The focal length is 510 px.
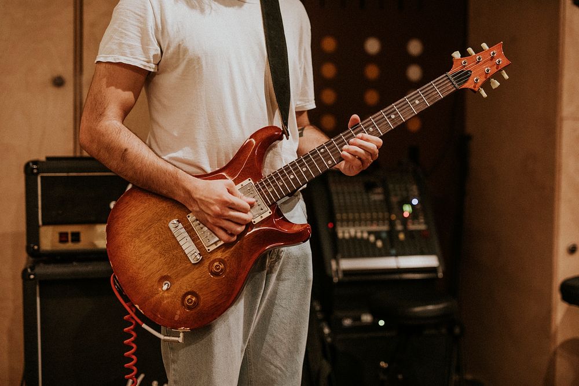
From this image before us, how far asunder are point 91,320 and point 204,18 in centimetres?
120

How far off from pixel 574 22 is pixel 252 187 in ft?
6.19

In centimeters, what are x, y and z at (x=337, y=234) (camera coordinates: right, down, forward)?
(23, 19, 244)

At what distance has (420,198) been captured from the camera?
2.60 m

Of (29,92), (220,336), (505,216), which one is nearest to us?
(220,336)

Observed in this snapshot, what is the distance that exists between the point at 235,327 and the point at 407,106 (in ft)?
2.55

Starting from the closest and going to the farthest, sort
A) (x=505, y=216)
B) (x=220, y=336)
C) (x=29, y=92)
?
(x=220, y=336) < (x=29, y=92) < (x=505, y=216)

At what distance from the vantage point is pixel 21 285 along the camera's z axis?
7.68 ft

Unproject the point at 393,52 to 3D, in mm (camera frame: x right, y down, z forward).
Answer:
(622, -842, 3080)

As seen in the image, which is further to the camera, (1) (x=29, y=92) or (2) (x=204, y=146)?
(1) (x=29, y=92)

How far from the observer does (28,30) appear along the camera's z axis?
231cm

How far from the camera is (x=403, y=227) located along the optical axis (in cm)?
252

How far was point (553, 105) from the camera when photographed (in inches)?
94.3

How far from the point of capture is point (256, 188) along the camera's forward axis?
1.36 metres

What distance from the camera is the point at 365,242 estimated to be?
2457mm

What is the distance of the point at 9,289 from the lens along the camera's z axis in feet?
7.63

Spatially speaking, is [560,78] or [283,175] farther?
[560,78]

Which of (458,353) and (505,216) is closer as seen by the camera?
(458,353)

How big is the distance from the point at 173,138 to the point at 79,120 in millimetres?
1215

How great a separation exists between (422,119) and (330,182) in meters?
0.92

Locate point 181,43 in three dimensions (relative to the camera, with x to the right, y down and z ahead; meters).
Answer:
(-0.28, -0.39, 1.33)

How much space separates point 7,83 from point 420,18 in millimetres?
2260

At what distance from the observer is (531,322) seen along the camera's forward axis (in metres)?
2.52
